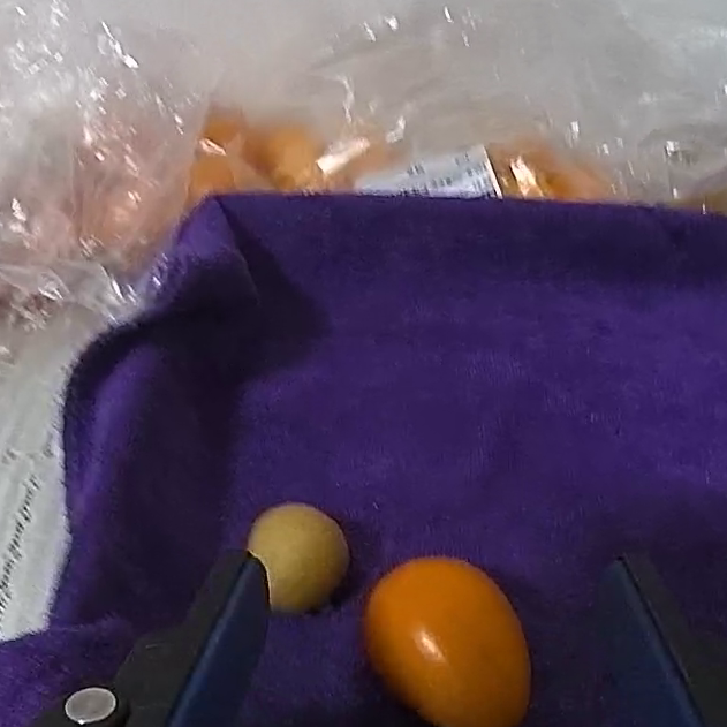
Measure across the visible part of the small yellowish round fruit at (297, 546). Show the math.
True size ~ 2.5 cm
Edges: (280, 506), (322, 604)
Size in pixels = sqrt((322 - 280)**2 + (604 - 506)**2) = 107 px
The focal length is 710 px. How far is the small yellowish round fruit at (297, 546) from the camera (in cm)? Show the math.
Distance from the camera = focal length * true size / size in pixels = 710 * 2.5 / 107 = 16.6 cm
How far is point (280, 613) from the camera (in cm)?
16.0
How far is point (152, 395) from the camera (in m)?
0.175
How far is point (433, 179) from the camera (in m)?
0.276
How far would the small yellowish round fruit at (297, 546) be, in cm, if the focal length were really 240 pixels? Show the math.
Distance from the camera = focal length * true size / size in pixels = 240 * 2.5 / 107 = 5.6 cm
